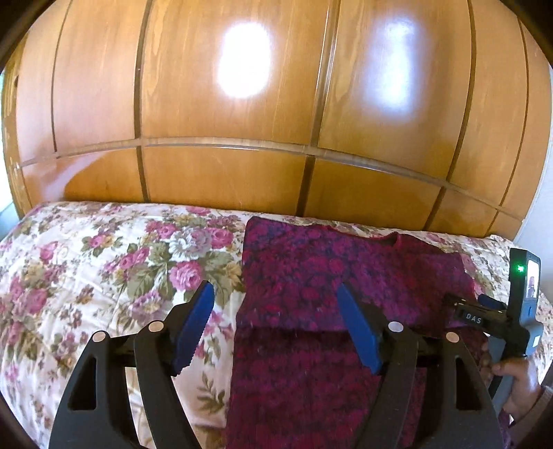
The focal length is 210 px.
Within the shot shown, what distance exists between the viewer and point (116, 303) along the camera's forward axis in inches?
8.52

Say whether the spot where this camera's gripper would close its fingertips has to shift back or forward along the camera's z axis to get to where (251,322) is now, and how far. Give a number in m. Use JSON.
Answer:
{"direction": "forward", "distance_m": 0.064}

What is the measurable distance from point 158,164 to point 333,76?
42.0 cm

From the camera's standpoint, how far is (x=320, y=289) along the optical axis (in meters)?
0.221

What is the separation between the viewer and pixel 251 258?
259mm

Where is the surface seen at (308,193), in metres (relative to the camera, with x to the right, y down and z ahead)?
(0.073, -0.082, 0.464)

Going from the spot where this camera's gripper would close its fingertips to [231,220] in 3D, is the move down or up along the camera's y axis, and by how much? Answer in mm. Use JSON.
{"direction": "up", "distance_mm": 54}

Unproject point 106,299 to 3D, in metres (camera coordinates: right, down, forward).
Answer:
(-0.237, 0.096, 0.216)

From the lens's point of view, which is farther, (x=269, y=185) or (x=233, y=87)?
(x=269, y=185)

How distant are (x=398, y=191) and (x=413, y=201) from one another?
65 mm

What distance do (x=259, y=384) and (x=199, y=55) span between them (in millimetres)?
524

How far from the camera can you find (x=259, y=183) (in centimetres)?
45.1

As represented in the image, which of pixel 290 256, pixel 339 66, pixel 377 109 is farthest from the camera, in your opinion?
pixel 377 109

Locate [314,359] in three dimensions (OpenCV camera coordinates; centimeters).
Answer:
(4.0, 13.2, 18.7)

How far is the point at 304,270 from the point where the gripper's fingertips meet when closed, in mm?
114

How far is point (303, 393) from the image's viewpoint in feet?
0.513

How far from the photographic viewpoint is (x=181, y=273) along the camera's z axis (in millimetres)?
278

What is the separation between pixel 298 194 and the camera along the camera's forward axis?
18.34 inches

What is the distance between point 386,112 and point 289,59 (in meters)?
0.226

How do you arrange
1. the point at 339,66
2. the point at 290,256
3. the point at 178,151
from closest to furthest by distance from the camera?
the point at 290,256 → the point at 339,66 → the point at 178,151

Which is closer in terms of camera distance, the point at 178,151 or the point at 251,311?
the point at 251,311

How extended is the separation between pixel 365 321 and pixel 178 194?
487 millimetres

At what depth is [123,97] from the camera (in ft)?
1.038

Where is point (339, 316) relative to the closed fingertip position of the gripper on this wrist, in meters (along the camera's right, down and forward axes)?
(0.066, 0.054, 0.069)

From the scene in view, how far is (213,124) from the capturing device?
1.238ft

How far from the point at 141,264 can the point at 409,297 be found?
385 mm

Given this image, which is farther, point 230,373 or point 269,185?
point 269,185
